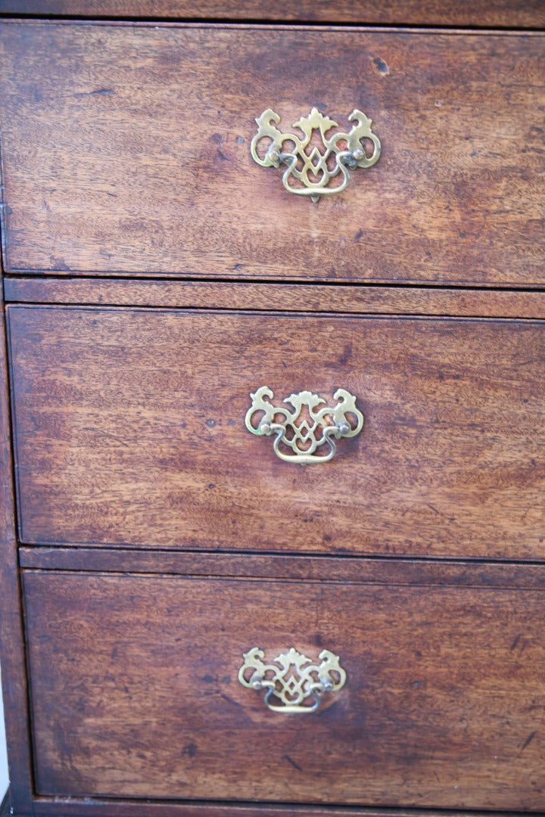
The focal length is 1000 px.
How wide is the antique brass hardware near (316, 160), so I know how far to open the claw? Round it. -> Best guess: 11 cm.
